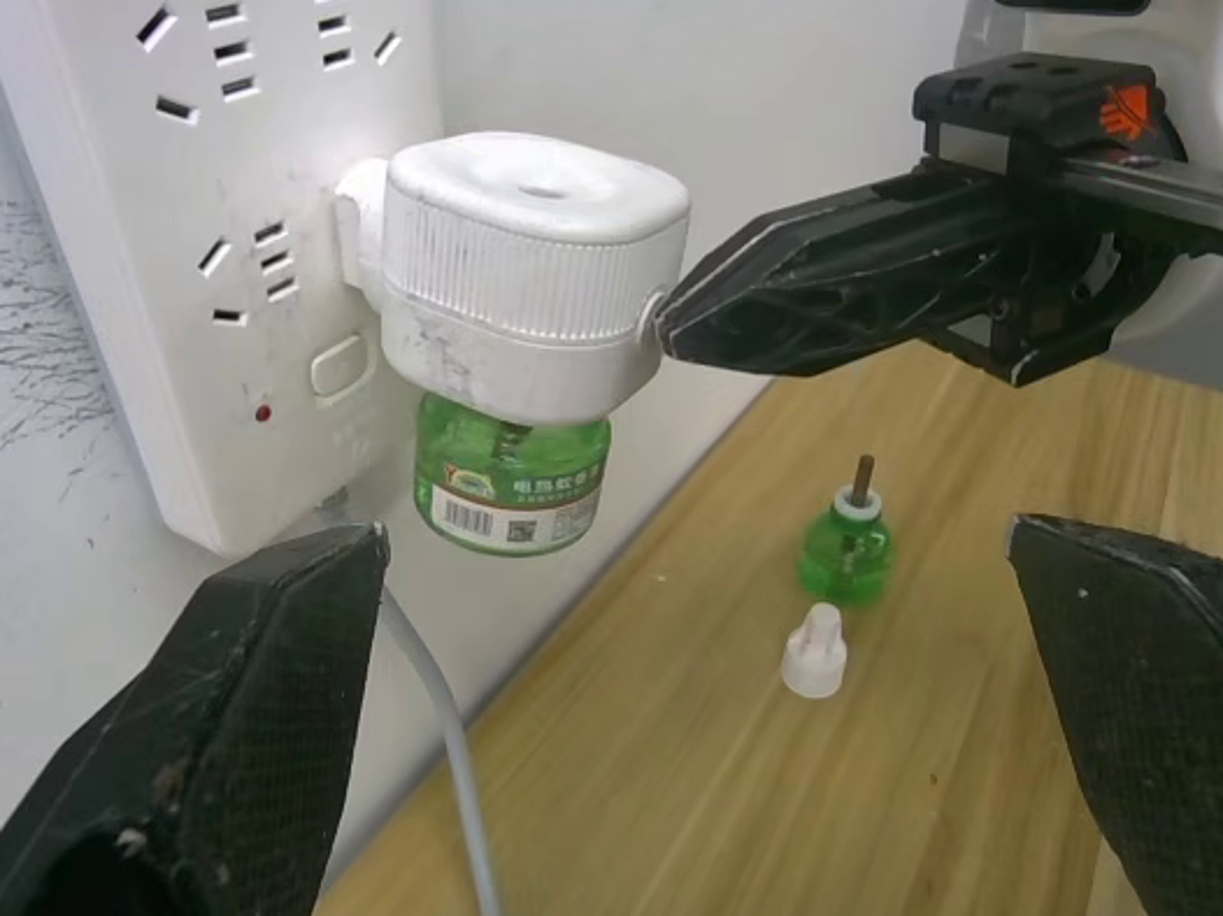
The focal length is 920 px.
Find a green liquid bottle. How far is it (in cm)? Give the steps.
Position in the image: (510, 477)
Edges: (415, 467), (599, 495)
Apparent size = √((599 − 415)² + (495 − 467)²) = 186 px
Actual size ≈ 4.2 cm
Distance = focal length × actual size / apparent size = 920 × 4.2 / 186 = 20.8 cm
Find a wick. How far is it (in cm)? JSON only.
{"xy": [863, 475], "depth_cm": 42.8}
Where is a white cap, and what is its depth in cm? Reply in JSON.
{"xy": [814, 652], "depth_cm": 39.2}
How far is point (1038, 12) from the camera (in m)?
0.176
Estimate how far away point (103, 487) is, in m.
0.204
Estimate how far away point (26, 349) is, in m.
0.180
